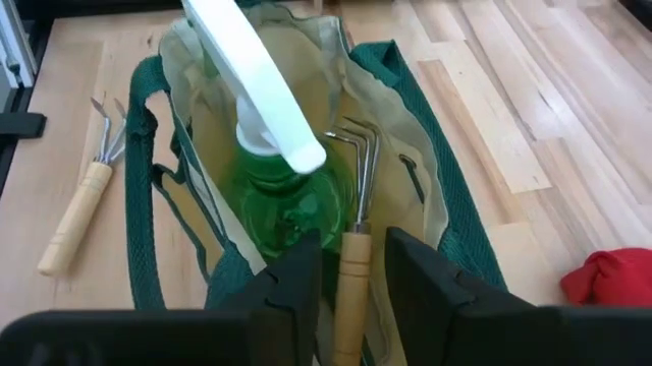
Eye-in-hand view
* **distance from camera to the spot at pixel x=116, y=170:** 0.287 m
* **the spot at pixel x=618, y=170 camera depth:** 0.311 m
* **farther object (the spot at pixel x=588, y=302 | the spot at pixel x=70, y=77):** The spot at pixel x=70, y=77
* **depth order the spot at pixel x=18, y=170 vs the spot at pixel x=130, y=125 - farther:** The spot at pixel x=18, y=170
* **the spot at pixel x=548, y=255 distance to camera:** 0.266 m
* **dist the spot at pixel x=130, y=125 to the spot at pixel x=618, y=170:** 0.403 m
